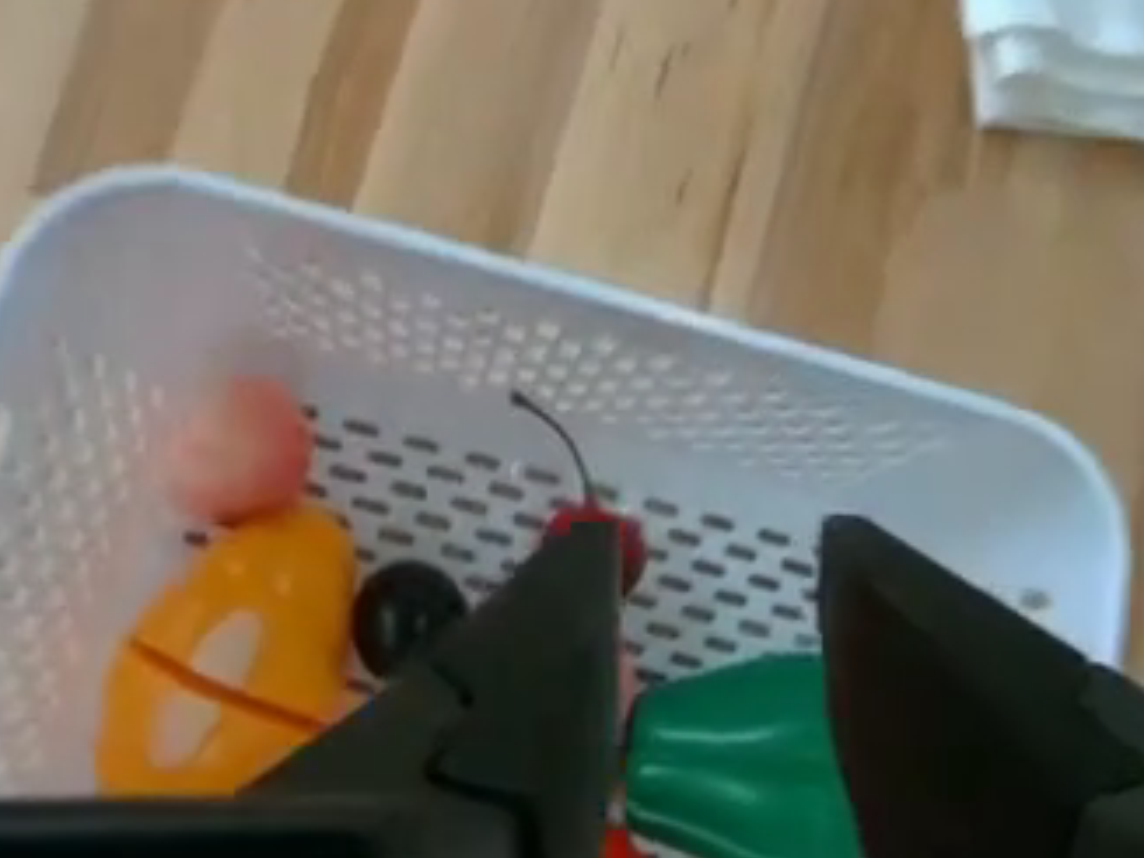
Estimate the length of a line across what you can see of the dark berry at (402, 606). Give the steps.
Actual size ≈ 2.3 cm
Edges: (355, 644), (443, 574)
Size in pixels = √((443 - 355)² + (644 - 574)²) = 112 px
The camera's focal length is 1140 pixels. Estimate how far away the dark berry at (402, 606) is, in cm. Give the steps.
Distance from the camera = focal length × actual size / size in pixels = 1140 × 2.3 / 112 = 23.4 cm
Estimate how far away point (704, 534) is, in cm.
26.9
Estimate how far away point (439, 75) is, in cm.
28.0
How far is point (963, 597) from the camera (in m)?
0.087
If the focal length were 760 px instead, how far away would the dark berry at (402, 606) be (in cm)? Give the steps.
Distance from the camera = focal length × actual size / size in pixels = 760 × 2.3 / 112 = 15.6 cm
